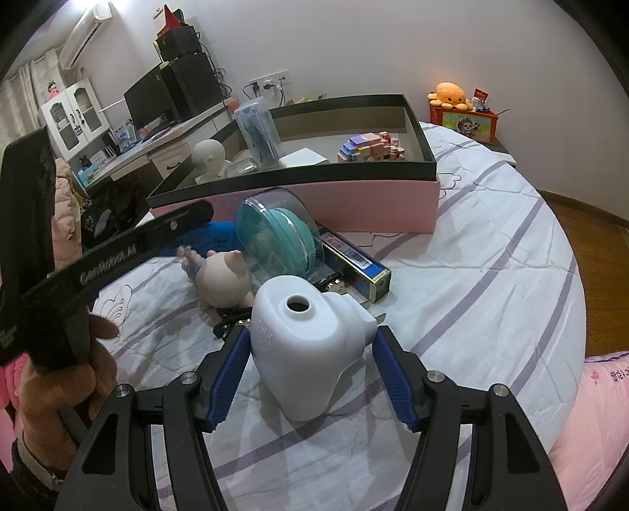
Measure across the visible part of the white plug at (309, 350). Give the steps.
True size ~ 4.2 cm
Opposite edges: (252, 311), (342, 373)
Size in pixels = sqrt((342 - 252)**2 + (373 - 311)**2) = 109 px
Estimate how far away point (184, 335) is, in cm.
15.7
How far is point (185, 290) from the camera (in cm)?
18.6
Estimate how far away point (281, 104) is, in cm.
114.3
